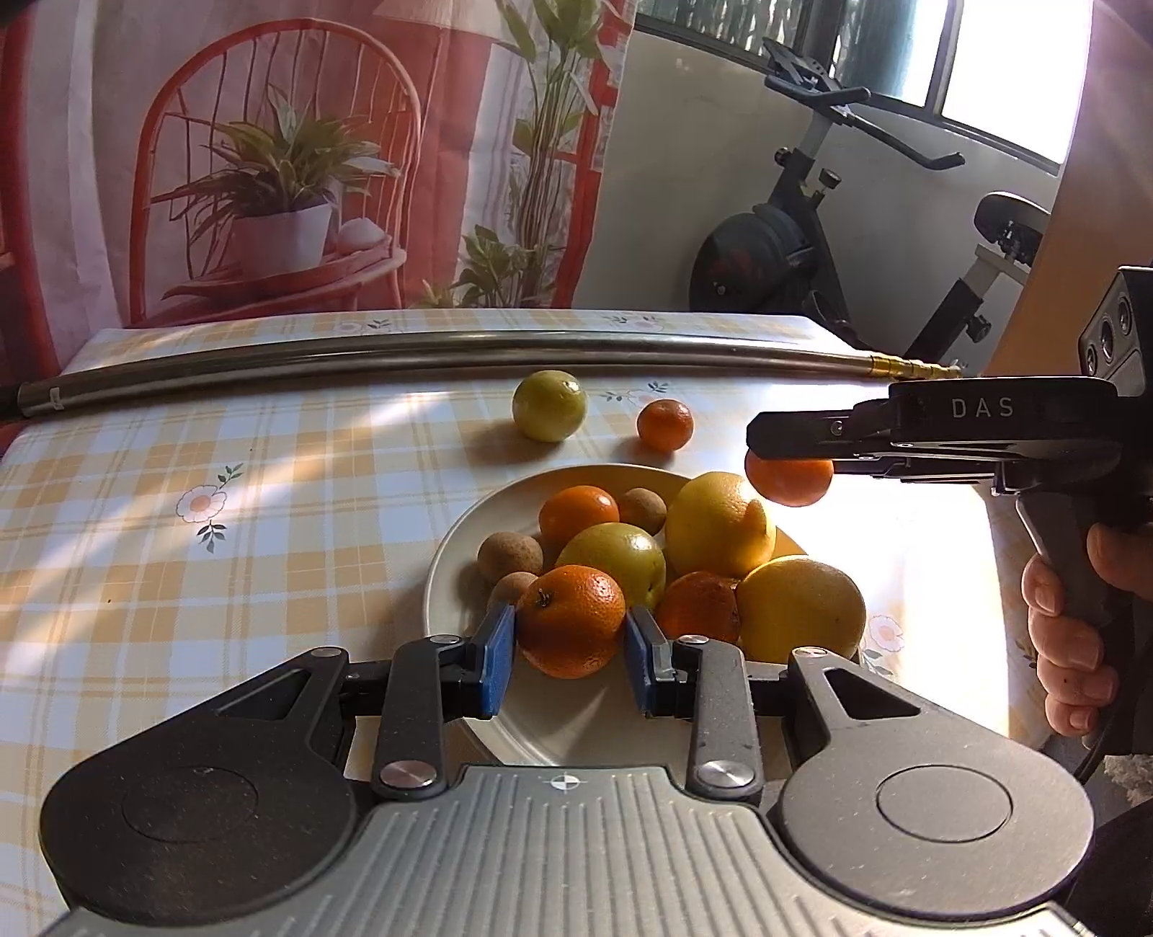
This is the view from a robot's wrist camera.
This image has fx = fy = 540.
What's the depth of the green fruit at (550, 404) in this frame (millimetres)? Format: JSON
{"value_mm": 325}

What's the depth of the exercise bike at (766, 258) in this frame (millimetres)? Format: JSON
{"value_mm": 1214}

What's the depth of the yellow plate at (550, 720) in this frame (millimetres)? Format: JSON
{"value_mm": 195}

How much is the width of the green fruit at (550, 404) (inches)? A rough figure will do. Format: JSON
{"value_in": 2}

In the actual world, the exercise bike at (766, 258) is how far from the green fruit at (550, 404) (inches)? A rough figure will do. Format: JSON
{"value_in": 45}

